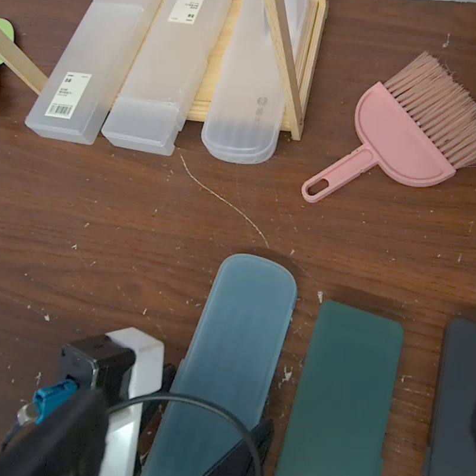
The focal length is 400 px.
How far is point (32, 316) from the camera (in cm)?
39.6
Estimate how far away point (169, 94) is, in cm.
42.4
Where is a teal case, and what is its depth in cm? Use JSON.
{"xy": [328, 473], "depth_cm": 28.8}
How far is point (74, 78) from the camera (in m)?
0.46
